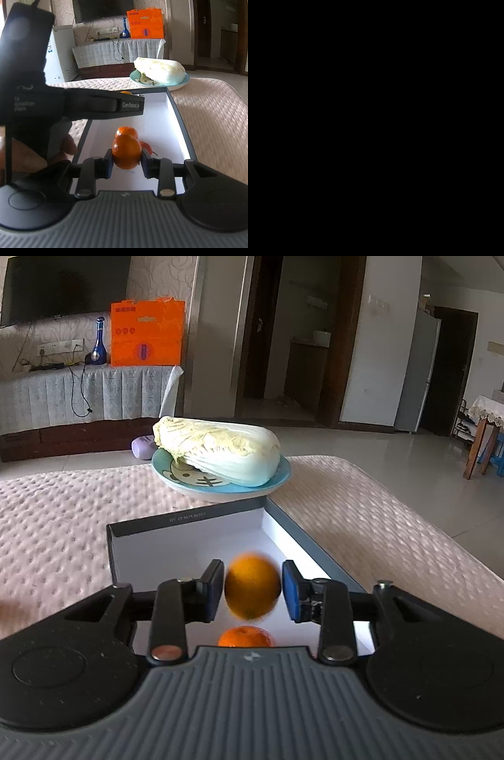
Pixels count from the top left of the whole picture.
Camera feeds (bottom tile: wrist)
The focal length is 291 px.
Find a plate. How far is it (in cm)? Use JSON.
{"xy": [277, 485], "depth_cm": 37.6}
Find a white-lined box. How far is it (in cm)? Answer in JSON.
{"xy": [184, 545], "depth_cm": 28.5}
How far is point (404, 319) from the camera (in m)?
2.19
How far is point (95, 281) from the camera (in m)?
1.24
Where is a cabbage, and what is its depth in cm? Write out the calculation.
Location: (219, 450)
Endpoints: (212, 474), (219, 421)
Size in pixels = sqrt((219 - 212)**2 + (474 - 421)**2) = 53 px
Physical size ~ 7.6 cm
Depth = focal length * physical size / size in pixels = 291 * 7.6 / 53 = 41.7 cm
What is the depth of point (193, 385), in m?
1.93
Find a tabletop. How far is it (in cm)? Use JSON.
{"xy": [41, 520], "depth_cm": 29.1}
